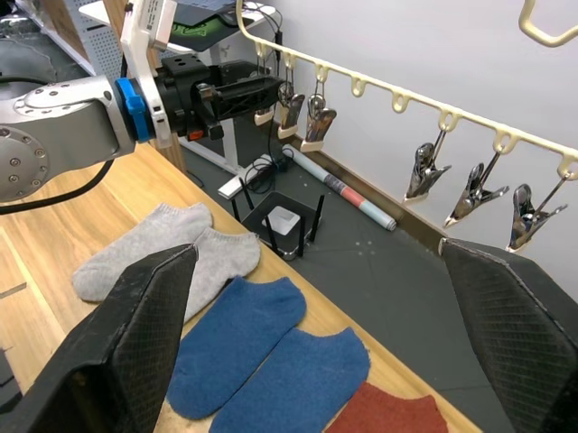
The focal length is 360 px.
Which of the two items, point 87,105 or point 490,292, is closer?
point 490,292

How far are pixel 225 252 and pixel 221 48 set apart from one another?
90.6 cm

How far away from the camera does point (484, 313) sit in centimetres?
8.2

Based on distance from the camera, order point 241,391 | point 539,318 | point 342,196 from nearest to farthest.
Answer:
point 539,318
point 241,391
point 342,196

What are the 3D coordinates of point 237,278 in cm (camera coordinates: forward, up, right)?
(38.7, -6.8, -5.3)

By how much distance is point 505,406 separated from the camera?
7.6cm

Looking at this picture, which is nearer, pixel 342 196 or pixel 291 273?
pixel 291 273

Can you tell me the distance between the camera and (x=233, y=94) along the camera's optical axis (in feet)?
0.90

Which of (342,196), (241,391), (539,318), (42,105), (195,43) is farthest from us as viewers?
(342,196)

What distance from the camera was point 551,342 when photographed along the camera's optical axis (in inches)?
2.44

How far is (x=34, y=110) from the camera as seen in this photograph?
22.0 cm

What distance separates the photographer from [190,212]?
0.46 meters

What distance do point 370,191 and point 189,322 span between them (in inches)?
44.81

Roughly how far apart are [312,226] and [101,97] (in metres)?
1.03

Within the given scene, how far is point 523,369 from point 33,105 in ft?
0.90

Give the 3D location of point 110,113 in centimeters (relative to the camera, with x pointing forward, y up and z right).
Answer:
(24.2, 7.1, -12.1)

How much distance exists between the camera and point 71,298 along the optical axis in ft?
1.32

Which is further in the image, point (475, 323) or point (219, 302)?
point (219, 302)

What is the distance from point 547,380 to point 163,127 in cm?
25.9

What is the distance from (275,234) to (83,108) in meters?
0.99

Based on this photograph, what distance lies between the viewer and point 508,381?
0.07m

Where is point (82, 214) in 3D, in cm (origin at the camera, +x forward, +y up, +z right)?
(49.0, 0.3, -28.4)

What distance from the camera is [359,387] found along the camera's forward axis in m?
0.32
